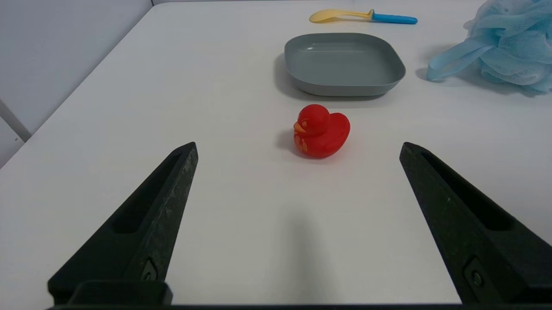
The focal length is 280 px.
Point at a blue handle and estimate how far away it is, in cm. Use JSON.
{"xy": [382, 17], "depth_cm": 45.5}
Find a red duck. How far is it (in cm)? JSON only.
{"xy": [322, 128], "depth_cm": 23.2}
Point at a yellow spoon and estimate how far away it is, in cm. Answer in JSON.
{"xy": [324, 15], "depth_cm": 46.3}
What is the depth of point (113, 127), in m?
0.278
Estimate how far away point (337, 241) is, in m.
0.187
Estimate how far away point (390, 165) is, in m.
0.235
